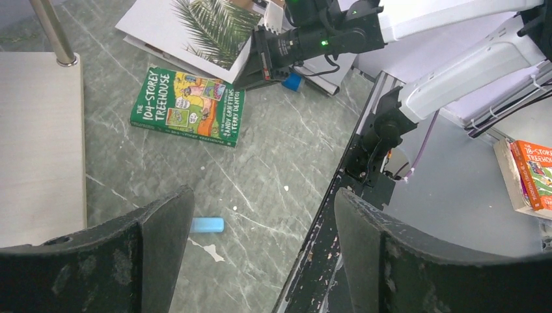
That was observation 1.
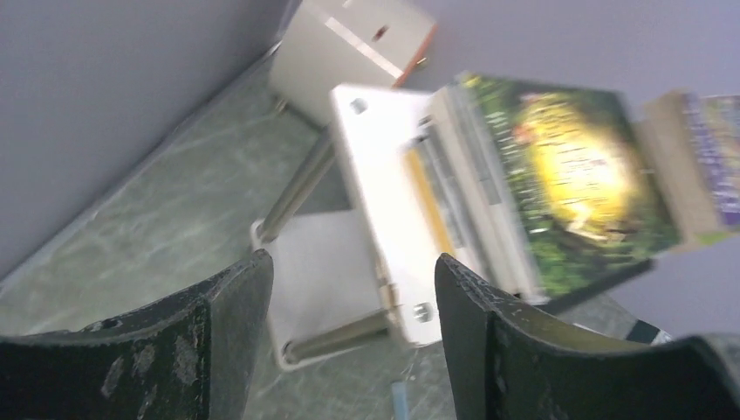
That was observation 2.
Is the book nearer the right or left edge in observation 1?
left
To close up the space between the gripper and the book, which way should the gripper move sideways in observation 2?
right
